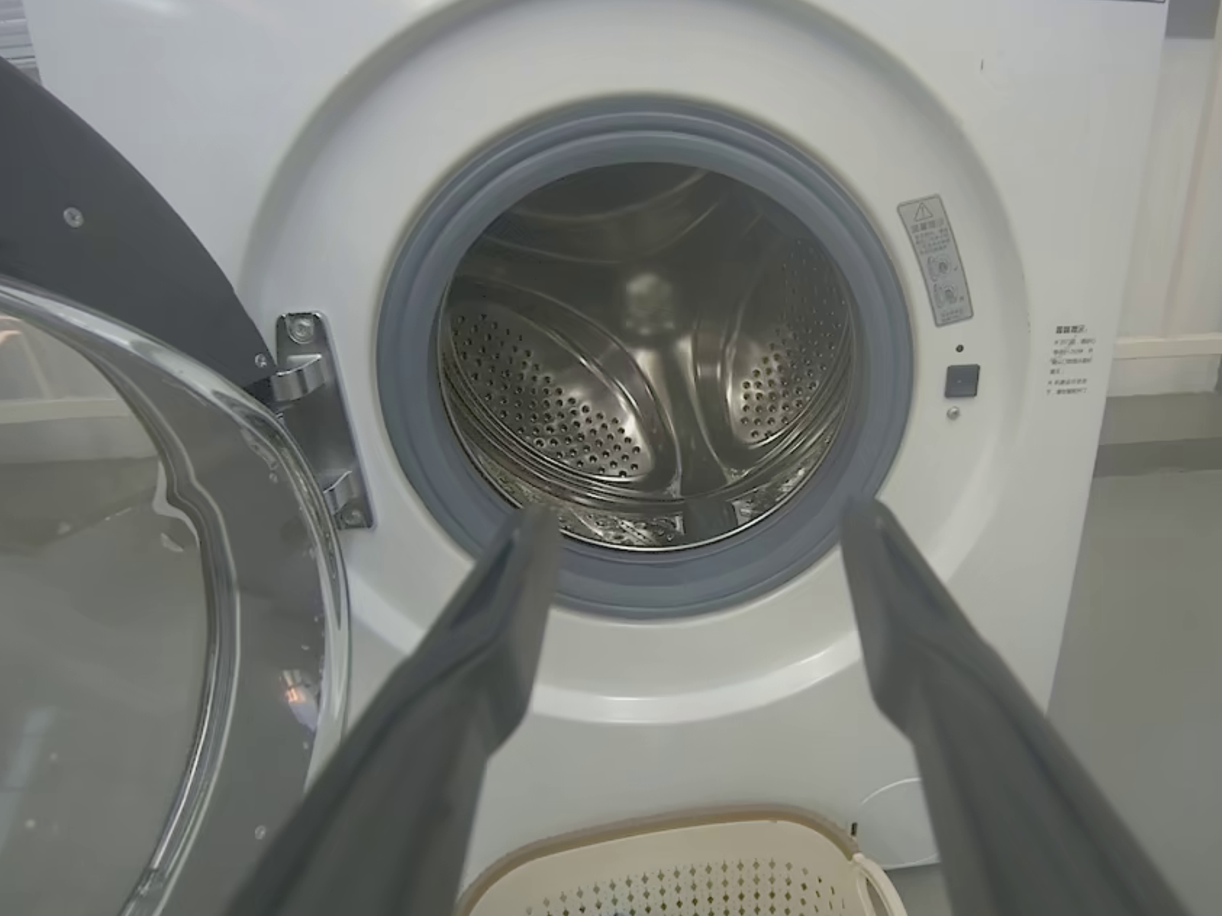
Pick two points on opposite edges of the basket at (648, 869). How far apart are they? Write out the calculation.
True span ≈ 27.8 cm
Endpoints: (490, 869), (880, 869)
Span in the image = 880 − 490 = 390 px
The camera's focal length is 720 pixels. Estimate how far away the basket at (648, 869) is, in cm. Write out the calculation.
Depth = focal length × true span ÷ span in the image = 720 × 27.8 ÷ 390 = 51.3 cm
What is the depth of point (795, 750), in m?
0.544
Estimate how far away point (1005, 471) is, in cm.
48.1
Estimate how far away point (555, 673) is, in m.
0.516
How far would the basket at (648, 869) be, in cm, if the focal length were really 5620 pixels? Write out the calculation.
Depth = focal length × true span ÷ span in the image = 5620 × 27.8 ÷ 390 = 400.6 cm
